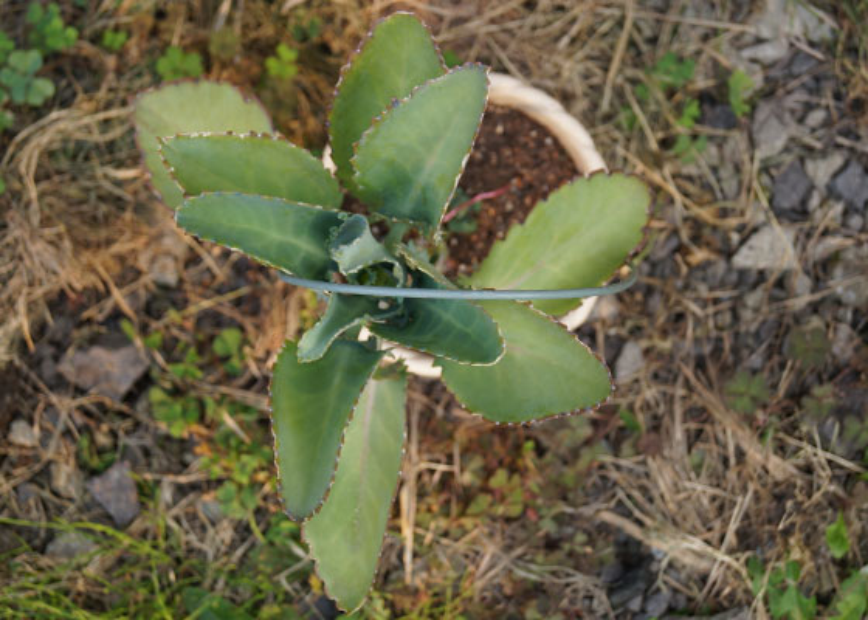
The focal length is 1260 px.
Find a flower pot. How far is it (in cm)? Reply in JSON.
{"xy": [564, 138], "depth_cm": 78.4}
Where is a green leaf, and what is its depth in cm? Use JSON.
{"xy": [361, 495], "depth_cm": 64.3}
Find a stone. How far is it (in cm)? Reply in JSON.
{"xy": [104, 369], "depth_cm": 88.7}
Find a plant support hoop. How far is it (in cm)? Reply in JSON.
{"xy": [461, 293], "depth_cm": 57.4}
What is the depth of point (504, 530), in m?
0.868
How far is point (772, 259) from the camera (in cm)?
89.8
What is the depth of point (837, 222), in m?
0.900
